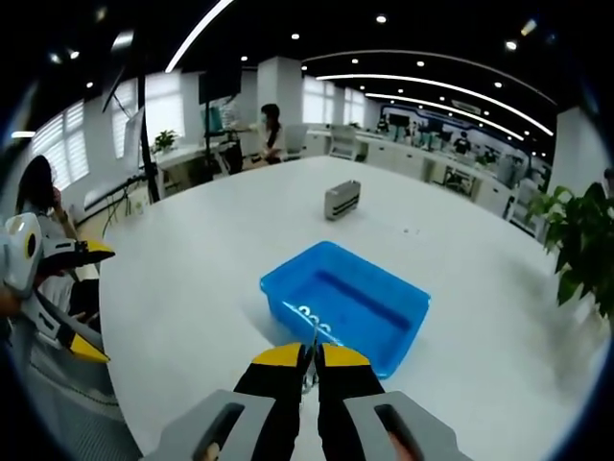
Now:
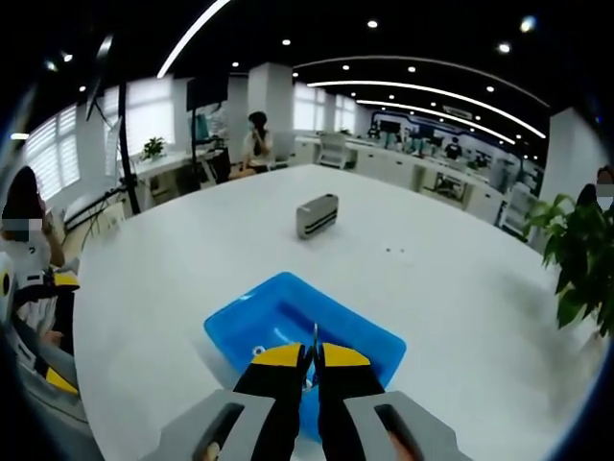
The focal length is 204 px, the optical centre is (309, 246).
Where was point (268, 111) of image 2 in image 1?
[279, 104]
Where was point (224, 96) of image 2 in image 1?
[238, 88]
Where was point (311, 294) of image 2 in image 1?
[349, 259]
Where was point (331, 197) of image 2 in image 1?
[354, 183]
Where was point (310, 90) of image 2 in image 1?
[319, 84]
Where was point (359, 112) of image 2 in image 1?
[368, 106]
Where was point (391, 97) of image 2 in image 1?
[400, 91]
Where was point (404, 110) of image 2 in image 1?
[413, 104]
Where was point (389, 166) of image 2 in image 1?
[400, 159]
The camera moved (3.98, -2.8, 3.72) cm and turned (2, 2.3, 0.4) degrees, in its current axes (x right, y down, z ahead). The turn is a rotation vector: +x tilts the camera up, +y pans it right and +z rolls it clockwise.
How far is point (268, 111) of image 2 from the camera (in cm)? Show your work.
In image 1: (279, 104)
Lens distortion: too large to triangulate
Estimated depth: about 337.6 cm
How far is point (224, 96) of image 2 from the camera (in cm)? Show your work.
In image 1: (238, 88)
Lens distortion: too large to triangulate
Estimated depth: about 123.9 cm
